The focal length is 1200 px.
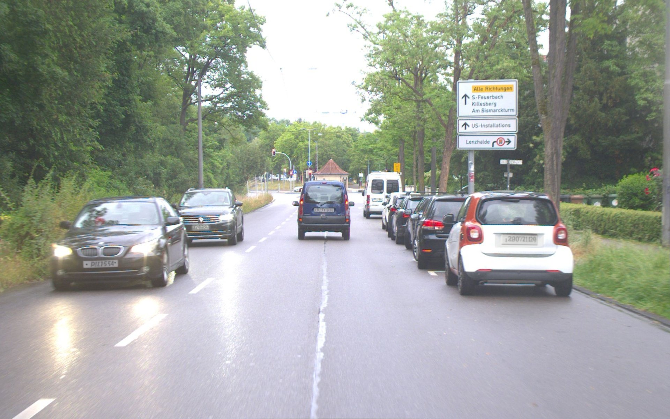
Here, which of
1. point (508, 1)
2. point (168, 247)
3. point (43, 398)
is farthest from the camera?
point (508, 1)

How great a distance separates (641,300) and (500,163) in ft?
149

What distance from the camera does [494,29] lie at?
5219 centimetres

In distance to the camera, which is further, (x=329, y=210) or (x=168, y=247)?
(x=329, y=210)

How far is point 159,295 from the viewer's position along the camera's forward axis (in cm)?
1726

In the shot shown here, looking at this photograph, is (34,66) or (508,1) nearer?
(34,66)

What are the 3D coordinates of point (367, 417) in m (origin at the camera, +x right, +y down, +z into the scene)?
(0.23, 1.40, 7.96)

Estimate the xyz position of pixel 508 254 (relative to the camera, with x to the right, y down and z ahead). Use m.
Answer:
(2.55, 0.70, 17.30)

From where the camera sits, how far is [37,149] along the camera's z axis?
4695cm

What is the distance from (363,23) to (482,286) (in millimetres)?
42909

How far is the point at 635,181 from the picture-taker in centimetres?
5014

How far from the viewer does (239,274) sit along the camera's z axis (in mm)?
21083

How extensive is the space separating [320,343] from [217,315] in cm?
313

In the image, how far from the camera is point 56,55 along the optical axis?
1634 inches

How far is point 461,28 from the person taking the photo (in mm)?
51895

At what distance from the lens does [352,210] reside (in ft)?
118

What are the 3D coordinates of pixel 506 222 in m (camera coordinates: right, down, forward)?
(2.52, 0.24, 17.34)

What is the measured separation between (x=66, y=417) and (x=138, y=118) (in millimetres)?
60923

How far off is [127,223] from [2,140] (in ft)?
77.4

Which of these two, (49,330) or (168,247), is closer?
(49,330)

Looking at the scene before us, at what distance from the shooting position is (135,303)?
16133 mm

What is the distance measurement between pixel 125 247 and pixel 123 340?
7.26 m

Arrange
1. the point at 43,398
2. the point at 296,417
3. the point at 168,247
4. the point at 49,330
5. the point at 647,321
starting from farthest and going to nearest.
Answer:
1. the point at 168,247
2. the point at 647,321
3. the point at 49,330
4. the point at 43,398
5. the point at 296,417
